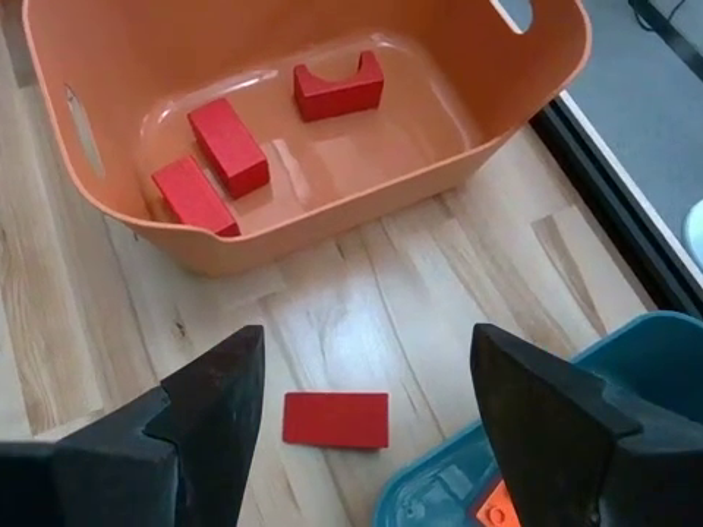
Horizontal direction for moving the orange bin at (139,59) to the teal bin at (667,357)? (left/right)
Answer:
right
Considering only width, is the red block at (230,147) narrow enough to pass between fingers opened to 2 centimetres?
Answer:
nope
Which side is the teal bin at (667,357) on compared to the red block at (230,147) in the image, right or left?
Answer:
right
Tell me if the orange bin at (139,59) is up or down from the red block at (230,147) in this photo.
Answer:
up
